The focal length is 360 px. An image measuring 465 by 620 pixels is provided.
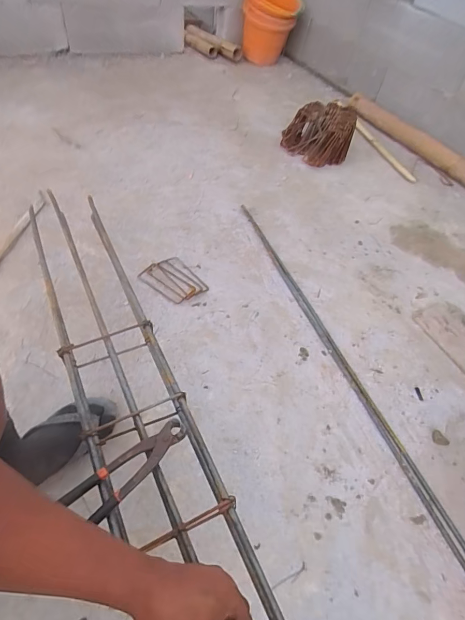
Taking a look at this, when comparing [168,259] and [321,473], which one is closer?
[321,473]

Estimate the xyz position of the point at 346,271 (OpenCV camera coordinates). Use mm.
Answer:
(351, -117, 1106)

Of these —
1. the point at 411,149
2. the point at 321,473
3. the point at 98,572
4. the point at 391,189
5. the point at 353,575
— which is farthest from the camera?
the point at 411,149

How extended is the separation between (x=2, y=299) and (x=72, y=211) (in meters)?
0.343

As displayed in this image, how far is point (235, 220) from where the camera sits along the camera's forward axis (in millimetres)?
1222

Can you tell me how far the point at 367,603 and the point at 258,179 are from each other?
4.307 feet

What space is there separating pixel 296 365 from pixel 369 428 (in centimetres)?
20.7

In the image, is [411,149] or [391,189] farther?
[411,149]

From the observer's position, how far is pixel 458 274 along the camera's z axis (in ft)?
3.673

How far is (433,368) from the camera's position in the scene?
2.937 ft

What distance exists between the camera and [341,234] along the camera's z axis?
48.14 inches

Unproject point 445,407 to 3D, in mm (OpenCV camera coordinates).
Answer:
(492, 226, 834)

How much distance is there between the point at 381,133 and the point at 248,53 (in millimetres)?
1390

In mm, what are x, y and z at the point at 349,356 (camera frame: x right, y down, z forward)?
(291, 115, 894)

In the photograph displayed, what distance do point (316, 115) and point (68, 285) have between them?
3.921ft

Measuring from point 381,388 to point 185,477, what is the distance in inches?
19.29

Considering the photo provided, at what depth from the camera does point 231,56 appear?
2421mm

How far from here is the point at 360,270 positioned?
1108 mm

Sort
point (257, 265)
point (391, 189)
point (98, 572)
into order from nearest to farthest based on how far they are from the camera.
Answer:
point (98, 572)
point (257, 265)
point (391, 189)

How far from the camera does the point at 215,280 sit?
1.030 metres

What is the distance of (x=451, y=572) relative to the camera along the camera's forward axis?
0.634m

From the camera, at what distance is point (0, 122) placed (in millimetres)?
1618

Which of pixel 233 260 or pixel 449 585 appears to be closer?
pixel 449 585
